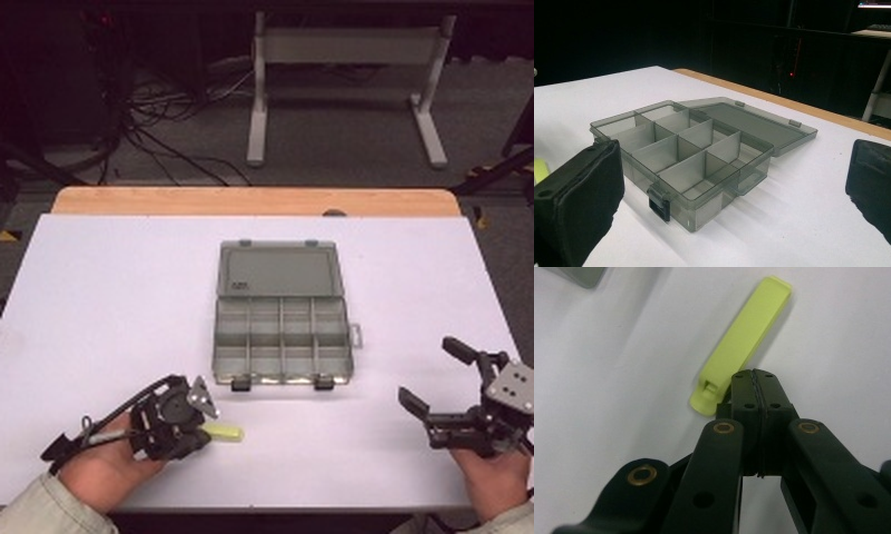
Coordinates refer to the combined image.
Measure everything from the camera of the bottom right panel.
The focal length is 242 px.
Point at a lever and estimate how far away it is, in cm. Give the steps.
Position in the image: (741, 344)
Endpoints: (724, 335), (752, 353)
Span in the image = √((752 - 724)² + (353 - 335)²) = 33 px
Real span ≈ 1.5 cm
Distance = focal length · real span / span in the image = 242 · 1.5 / 33 = 11.0 cm
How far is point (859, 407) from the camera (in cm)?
11.1
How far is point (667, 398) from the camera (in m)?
0.108
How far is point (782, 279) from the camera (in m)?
0.110
